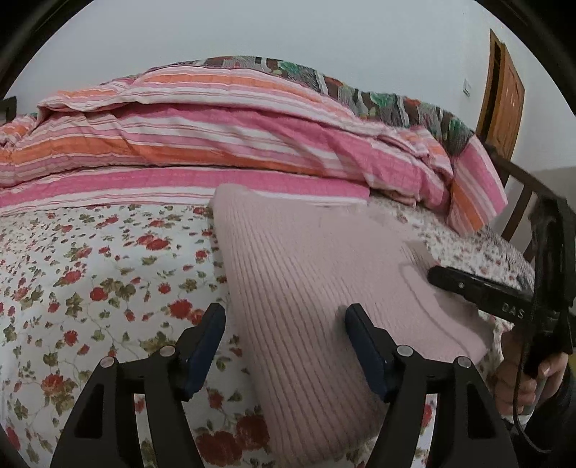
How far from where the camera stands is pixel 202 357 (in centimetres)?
8.0

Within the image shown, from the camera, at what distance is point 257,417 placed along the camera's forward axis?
0.098m

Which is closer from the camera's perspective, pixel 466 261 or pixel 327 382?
pixel 327 382

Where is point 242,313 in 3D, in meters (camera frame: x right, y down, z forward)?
(-0.026, 0.039, 0.133)

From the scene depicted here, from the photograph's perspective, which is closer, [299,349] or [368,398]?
[368,398]

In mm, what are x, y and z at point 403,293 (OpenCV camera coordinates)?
(92, 33, 152)

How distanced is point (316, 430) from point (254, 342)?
0.194ft

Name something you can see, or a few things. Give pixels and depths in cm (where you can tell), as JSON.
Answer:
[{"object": "floral bedsheet", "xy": [90, 269]}, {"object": "wooden door", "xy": [504, 93]}, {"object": "pale pink ribbed knit garment", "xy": [306, 287], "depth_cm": 13.9}]

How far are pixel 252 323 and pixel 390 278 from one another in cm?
11.3

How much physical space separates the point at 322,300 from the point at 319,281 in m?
0.017

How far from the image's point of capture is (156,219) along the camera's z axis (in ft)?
0.821

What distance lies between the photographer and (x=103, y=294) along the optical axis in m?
0.137

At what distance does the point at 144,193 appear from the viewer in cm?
27.9

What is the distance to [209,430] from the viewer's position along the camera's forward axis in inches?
3.33

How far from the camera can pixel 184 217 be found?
267mm

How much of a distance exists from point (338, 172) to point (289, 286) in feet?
1.166

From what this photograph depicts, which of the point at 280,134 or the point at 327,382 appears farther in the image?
the point at 280,134

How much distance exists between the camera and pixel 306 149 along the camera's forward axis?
37.6 cm
